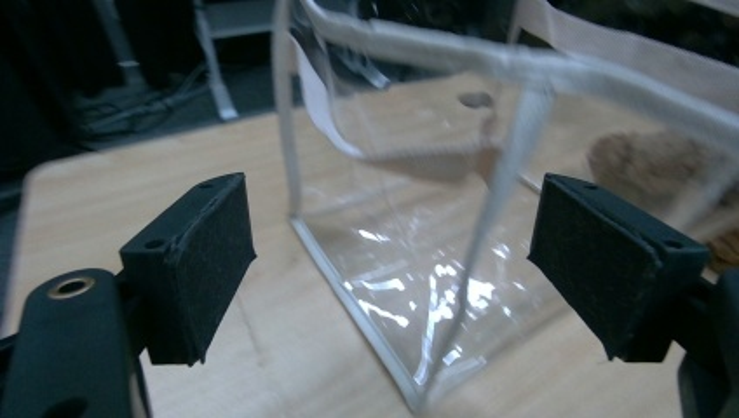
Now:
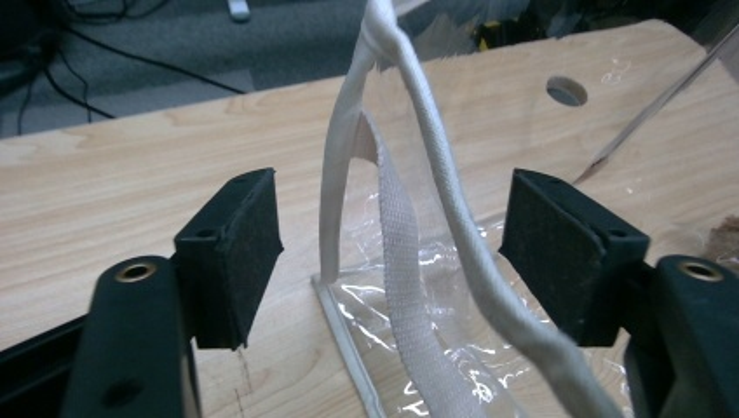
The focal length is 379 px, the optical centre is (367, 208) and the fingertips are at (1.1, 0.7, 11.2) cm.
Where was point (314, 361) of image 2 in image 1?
[291, 264]
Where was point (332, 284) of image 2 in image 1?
[303, 219]
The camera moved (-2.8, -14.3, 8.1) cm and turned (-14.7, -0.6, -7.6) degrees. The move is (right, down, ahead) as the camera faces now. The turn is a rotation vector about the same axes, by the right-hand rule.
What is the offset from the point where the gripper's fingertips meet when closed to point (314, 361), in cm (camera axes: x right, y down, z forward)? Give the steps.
Match in image 1: (291, 264)
Lens distortion: small
Without the rotation = (291, 264) rotated by (14.7, 0.6, 7.6) degrees = (295, 156)
Disparity in y = 156 − 361 = -205 px
Pixels from centre = 156 − 208 = -52 px
Depth = (focal length × move down − pixels from centre × move ahead) ÷ disparity = (379 × (-14.3) − (-52) × 8.1) ÷ (-205) = (-5419.7 − (-421.2)) ÷ (-205) = -4998.5 ÷ (-205) = 24.4 cm
Right of the camera = (x − centre x) × depth ÷ focal length = (314 − 367) × 24.4 ÷ 379 = -3.4 cm
Down from the camera = (y − centre y) × depth ÷ focal length = (361 − 208) × 24.4 ÷ 379 = 9.9 cm
Offset = (right, down, depth) − fingertips = (-3.4, 9.9, 24.4) − (1.1, 0.7, 11.2) = (-4.5, 9.2, 13.2) cm
Would the fingertips close on that exact spot? no
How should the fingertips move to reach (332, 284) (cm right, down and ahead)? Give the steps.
Match in image 1: (303, 219)
Lens distortion: small
Without the rotation = (303, 219) rotated by (14.7, 0.6, 7.6) degrees = (311, 112)
Disparity in y = 112 − 284 = -172 px
Pixels from centre = 112 − 208 = -96 px
Depth = (focal length × move down − pixels from centre × move ahead) ÷ disparity = (379 × (-14.3) − (-96) × 8.1) ÷ (-172) = (-5419.7 − (-777.6)) ÷ (-172) = -4642.1 ÷ (-172) = 27.0 cm
Right of the camera = (x − centre x) × depth ÷ focal length = (332 − 367) × 27.0 ÷ 379 = -2.5 cm
Down from the camera = (y − centre y) × depth ÷ focal length = (284 − 208) × 27.0 ÷ 379 = 5.4 cm
Offset = (right, down, depth) − fingertips = (-2.5, 5.4, 27.0) − (1.1, 0.7, 11.2) = (-3.6, 4.7, 15.8) cm
Would the fingertips close on that exact spot? no
